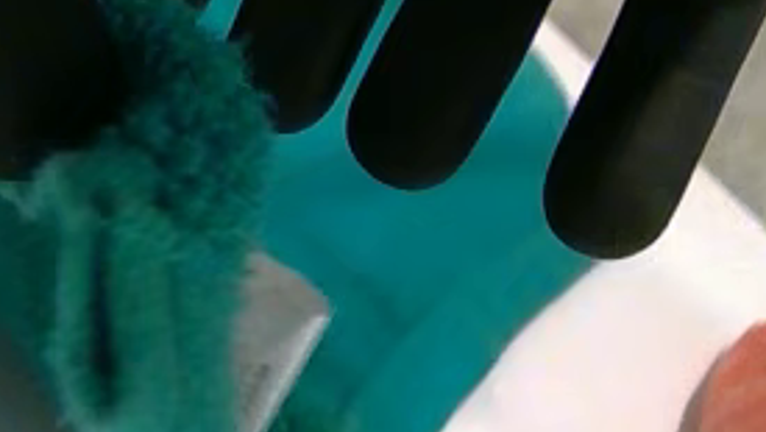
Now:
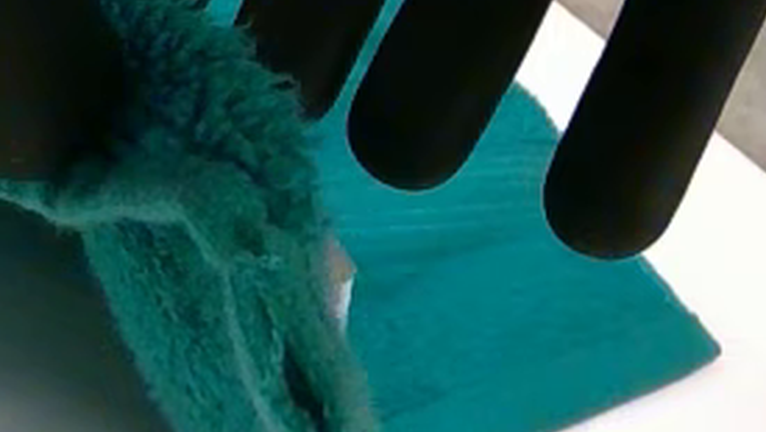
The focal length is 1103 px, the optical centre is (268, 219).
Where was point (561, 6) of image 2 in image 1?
out of view
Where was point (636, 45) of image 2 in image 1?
on the gripper
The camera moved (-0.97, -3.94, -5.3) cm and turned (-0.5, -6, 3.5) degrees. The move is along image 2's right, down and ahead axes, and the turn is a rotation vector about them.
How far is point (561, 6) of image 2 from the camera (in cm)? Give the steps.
In image 1: out of view, so can't triangulate
Estimated depth ≈ 63.7 cm
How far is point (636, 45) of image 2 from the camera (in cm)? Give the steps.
In image 1: it moves with the camera, so can't triangulate
Estimated depth ≈ 12.4 cm
